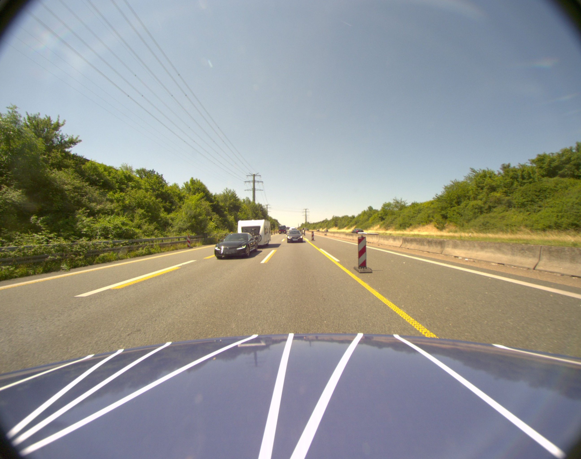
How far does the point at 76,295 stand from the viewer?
578 cm

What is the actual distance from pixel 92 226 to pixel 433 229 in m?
51.1

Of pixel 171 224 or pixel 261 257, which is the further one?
pixel 171 224

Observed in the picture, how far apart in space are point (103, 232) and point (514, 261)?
69.6 ft

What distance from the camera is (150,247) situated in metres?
15.2

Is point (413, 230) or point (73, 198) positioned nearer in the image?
point (73, 198)

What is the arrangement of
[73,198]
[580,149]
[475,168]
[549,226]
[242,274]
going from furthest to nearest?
[475,168] > [580,149] > [549,226] > [73,198] > [242,274]

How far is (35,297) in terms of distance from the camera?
5739 millimetres

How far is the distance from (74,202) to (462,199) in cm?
5383

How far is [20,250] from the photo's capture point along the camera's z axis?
8.32 metres

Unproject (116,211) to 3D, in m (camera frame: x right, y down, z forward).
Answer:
(-14.32, -1.65, 16.71)

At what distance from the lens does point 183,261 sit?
11576 mm

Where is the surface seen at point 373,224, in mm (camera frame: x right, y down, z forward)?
(30893, -2781, 77099)

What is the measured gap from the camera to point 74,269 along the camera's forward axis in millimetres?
9826

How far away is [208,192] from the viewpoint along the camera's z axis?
4498 cm

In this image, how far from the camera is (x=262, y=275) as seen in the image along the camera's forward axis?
7.42 metres

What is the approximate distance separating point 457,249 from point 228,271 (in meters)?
10.6

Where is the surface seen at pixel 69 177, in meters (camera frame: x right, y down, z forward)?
(-16.41, -3.98, 15.05)

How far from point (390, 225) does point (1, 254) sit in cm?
6731

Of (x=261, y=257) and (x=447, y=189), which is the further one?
(x=447, y=189)

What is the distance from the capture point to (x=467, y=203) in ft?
122

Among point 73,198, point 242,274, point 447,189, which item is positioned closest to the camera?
point 242,274

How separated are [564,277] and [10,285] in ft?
58.0
